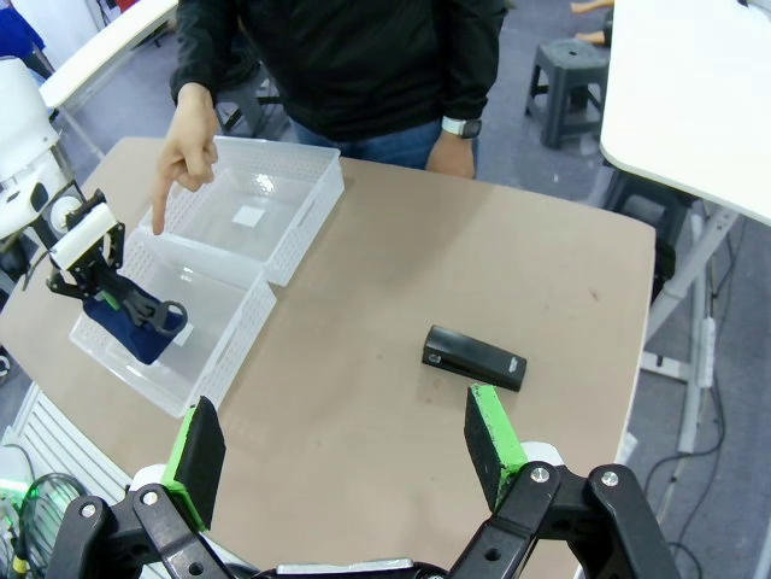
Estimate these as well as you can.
In the photo, is the black stapler further right or further left than the small white label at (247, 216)?
Right.

Which is it for the black stapler to reach the small white label: farther from the camera, or closer to it?
Farther.

Compared with the black stapler, is the small white label down or up in the picture?
Up.

